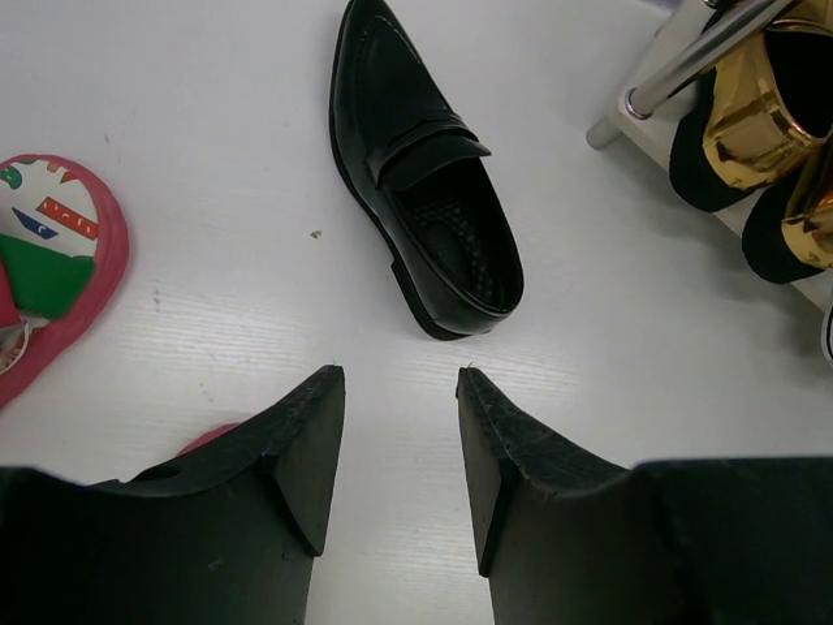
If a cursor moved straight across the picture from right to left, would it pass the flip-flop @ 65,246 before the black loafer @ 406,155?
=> no
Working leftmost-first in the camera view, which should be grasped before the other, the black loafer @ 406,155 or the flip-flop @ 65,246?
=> the flip-flop
